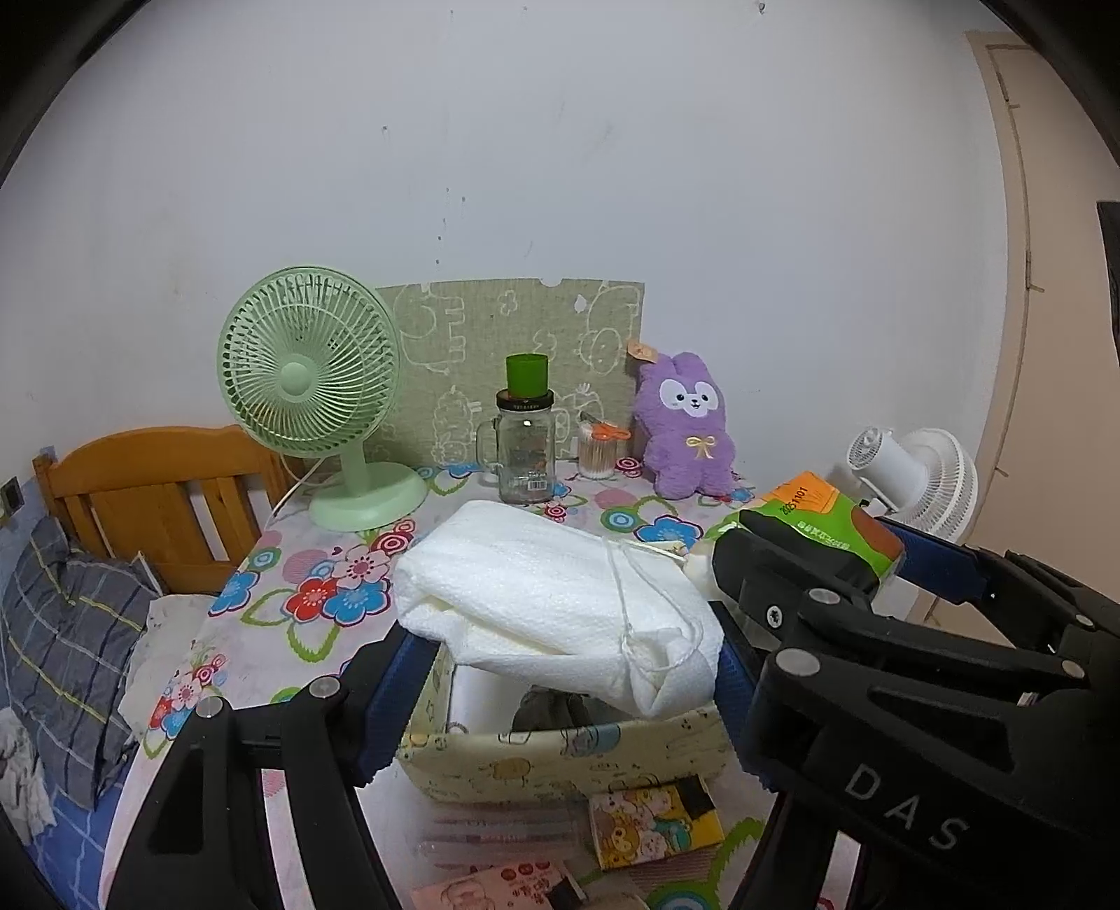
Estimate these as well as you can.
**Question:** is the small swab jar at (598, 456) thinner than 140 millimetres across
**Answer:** yes

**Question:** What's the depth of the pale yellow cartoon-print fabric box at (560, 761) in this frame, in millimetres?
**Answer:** Depth: 182 millimetres.

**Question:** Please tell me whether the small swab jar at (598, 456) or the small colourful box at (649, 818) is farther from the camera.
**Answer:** The small swab jar, I'd say.

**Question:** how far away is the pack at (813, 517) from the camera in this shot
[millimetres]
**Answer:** Depth: 136 millimetres.

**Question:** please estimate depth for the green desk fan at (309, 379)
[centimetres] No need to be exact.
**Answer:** I'd say 36 centimetres.

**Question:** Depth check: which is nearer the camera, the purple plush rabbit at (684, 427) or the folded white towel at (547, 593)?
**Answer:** The folded white towel sits closer.

